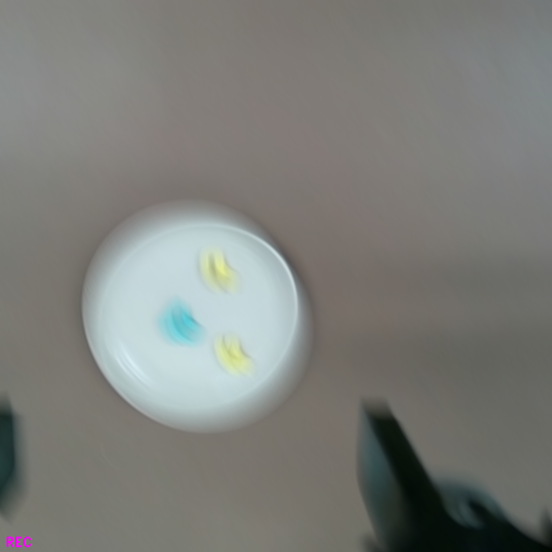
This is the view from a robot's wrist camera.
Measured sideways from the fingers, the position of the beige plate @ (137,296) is 77 mm to the left.
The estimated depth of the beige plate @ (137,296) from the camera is 555 mm.
